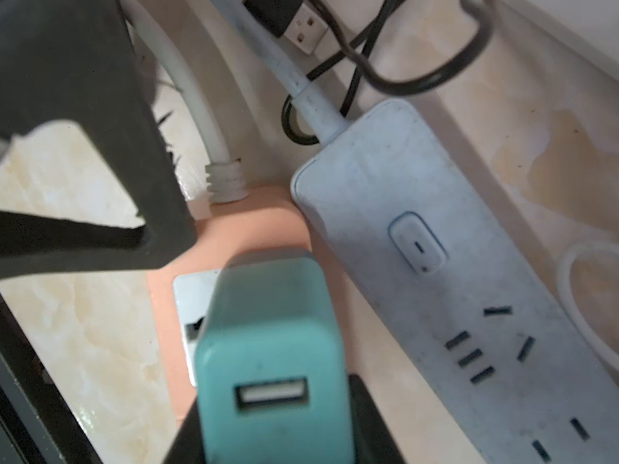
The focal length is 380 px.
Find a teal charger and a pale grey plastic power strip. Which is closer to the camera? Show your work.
Teal charger: at (268, 354), depth ≈ 6.8 cm
Pale grey plastic power strip: at (481, 328), depth ≈ 11.7 cm
Depths: 6.8 < 11.7
Answer: teal charger
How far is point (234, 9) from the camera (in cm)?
12.6
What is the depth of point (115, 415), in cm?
16.7
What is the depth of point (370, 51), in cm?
13.5
